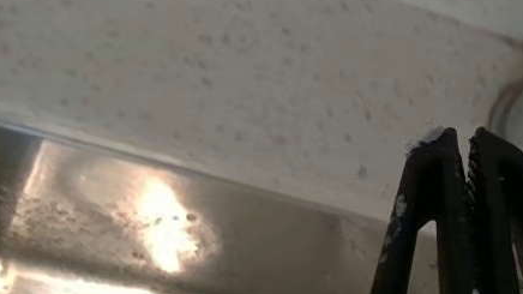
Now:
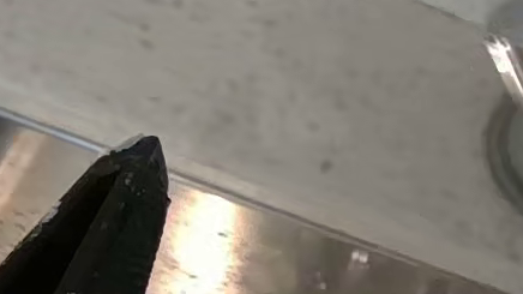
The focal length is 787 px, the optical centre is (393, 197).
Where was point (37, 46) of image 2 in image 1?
[118, 93]
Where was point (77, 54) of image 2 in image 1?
[150, 96]
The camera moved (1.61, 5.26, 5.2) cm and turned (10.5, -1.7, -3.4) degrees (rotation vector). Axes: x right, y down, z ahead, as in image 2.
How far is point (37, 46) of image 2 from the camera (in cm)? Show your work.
In image 1: (118, 93)
Lens distortion: small
Without the rotation = (118, 93) rotated by (-10.5, 1.7, 3.4) degrees = (149, 223)
Parallax in y = 223 - 46 = 177 px
Pixels from centre = 223 - 197 = 26 px
Depth = (focal length · move down - pixels from centre · move ahead) / parallax = (787 · 5.26 - 26 · 5.2) / 177 = (4139.62 - 135.2) / 177 = 4004.42 / 177 = 22.6 cm
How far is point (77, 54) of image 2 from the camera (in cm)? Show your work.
In image 1: (150, 96)
Lens distortion: small
Without the rotation = (150, 96) rotated by (-10.5, 1.7, 3.4) degrees = (179, 228)
Parallax in y = 228 - 54 = 174 px
Pixels from centre = 228 - 197 = 31 px
Depth = (focal length · move down - pixels from centre · move ahead) / parallax = (787 · 5.26 - 31 · 5.2) / 174 = (4139.62 - 161.2) / 174 = 3978.42 / 174 = 22.9 cm
